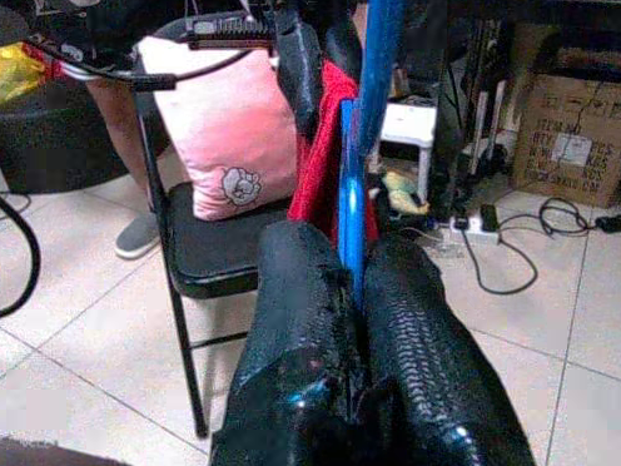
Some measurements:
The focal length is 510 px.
- From where this photo was taken, how far away is point (462,266), in cm?
- About 133.7 cm
- From where this photo was taken, how far away is point (476,77), in cm?
- About 135.4 cm
- What is the Euclidean distance between point (204,415) and point (566,178), in cm?
- About 122.1 cm
- Given point (566,178) and point (589,308), return the one closer to the camera.
- Point (589,308)
- Given point (322,139) and point (204,415), return the one closer to the camera.
- Point (322,139)
